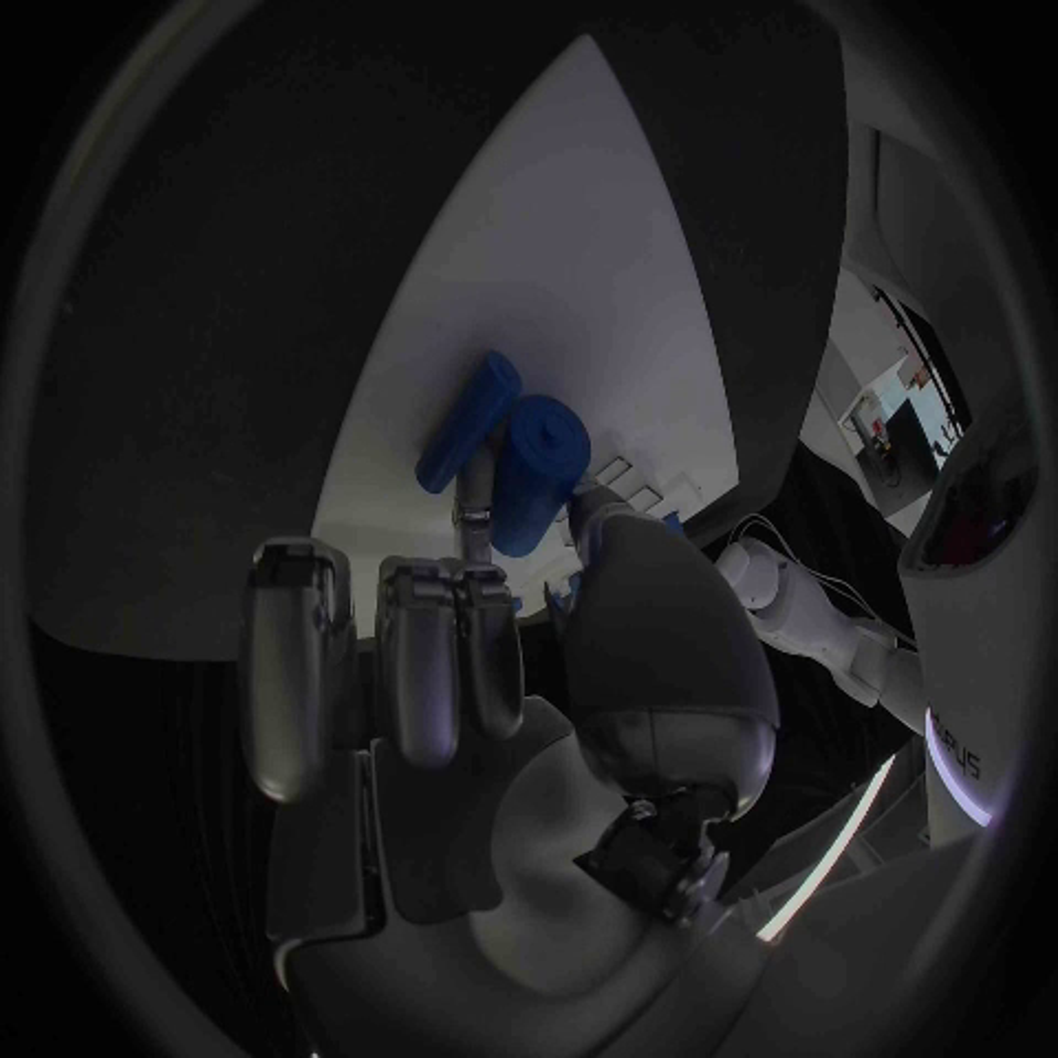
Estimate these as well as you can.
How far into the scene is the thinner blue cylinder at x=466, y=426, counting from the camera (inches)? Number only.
3.6
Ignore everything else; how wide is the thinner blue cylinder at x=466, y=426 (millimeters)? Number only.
15
